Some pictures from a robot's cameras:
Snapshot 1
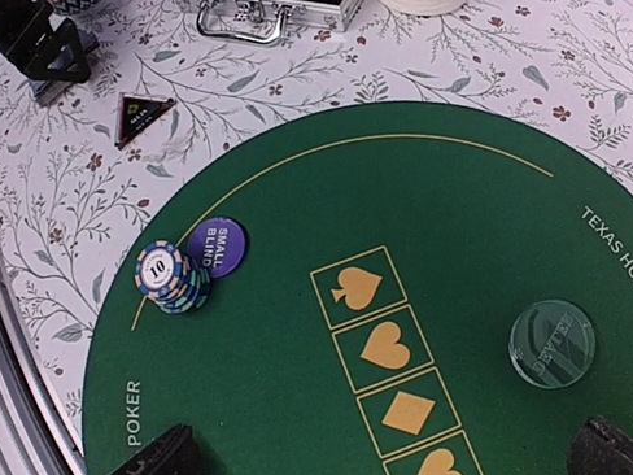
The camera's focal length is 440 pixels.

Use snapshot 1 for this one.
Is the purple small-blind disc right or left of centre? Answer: left
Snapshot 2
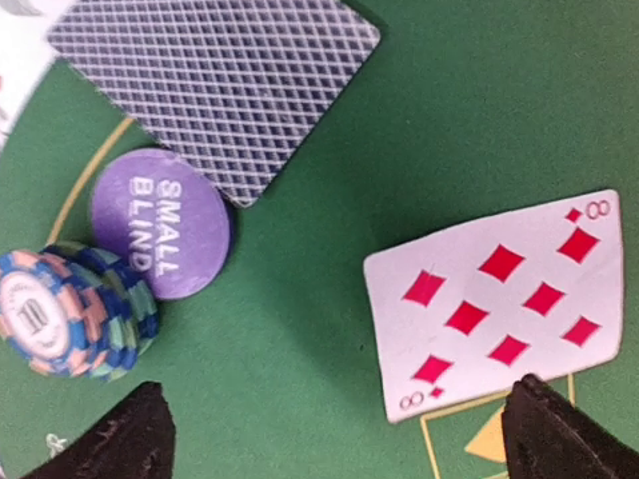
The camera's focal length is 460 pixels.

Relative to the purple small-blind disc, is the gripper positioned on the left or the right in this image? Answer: right
